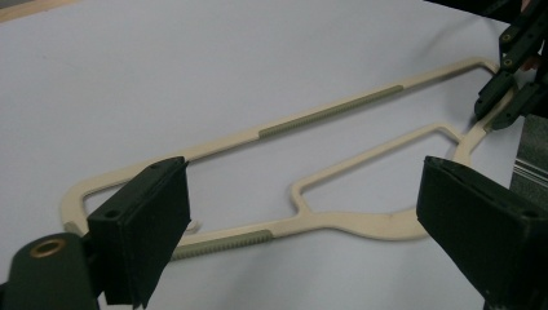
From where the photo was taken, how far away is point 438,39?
0.35 m

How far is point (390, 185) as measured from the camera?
0.20 meters

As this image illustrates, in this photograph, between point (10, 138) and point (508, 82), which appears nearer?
point (10, 138)

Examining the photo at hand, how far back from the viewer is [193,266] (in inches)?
6.08

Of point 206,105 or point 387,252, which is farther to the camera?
point 206,105

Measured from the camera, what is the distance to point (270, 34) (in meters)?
0.33

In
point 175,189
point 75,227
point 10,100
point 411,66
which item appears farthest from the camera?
point 411,66

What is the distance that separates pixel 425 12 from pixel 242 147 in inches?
14.32

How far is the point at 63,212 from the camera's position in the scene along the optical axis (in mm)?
169

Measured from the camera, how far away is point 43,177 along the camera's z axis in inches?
7.30

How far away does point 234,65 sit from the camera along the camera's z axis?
0.28 m

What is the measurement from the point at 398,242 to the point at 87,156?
0.22 metres

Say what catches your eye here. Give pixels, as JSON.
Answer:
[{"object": "hanger", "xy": [310, 194]}]

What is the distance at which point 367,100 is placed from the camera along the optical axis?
0.847ft

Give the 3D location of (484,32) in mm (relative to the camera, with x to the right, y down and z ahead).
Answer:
(276, -161, 366)

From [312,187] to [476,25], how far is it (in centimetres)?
37.1

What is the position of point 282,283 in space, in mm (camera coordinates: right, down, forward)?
(4, 70, 152)

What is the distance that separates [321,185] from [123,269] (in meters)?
0.15
